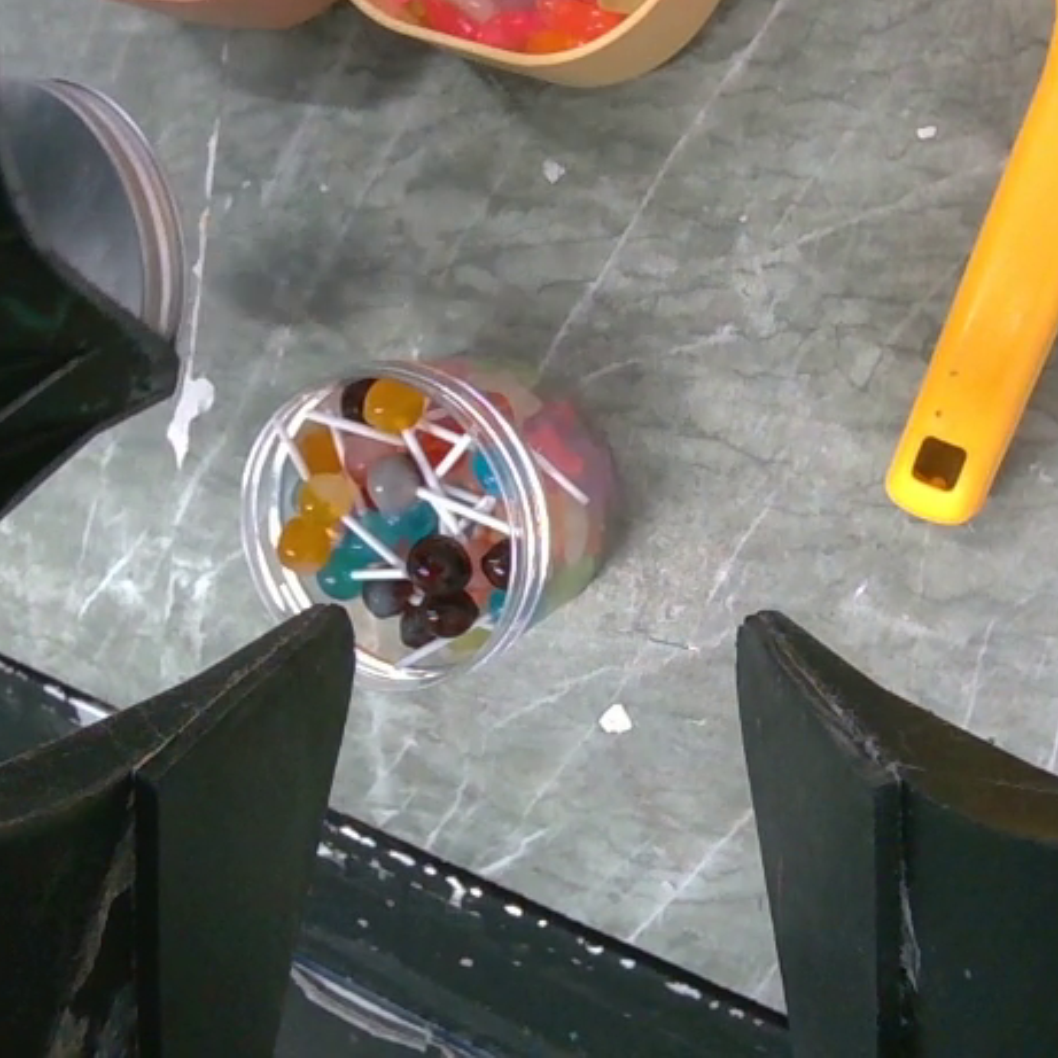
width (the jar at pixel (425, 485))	10.5 cm
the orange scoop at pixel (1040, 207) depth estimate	20.5 cm
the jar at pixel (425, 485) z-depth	24.7 cm
